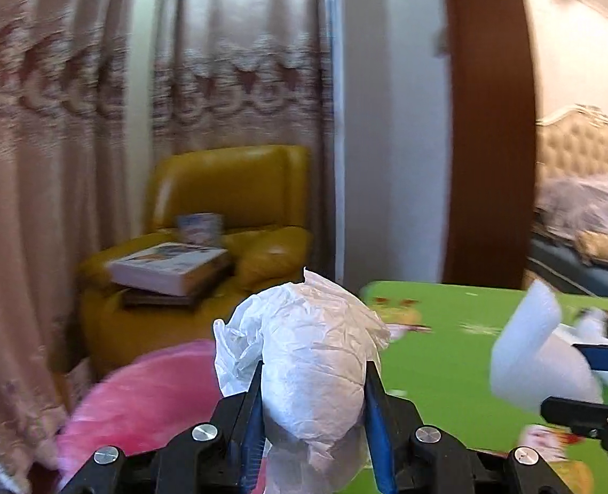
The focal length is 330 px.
point 264,426 vs point 188,446 nearer	Point 188,446
which nearer point 166,152 vs point 152,409	Point 152,409
point 165,145 camera distance	1.79 m
point 382,56 observed depth	1.42 m
point 200,71 camera distance	1.70 m
distance from point 152,409 to point 166,152	1.79 m
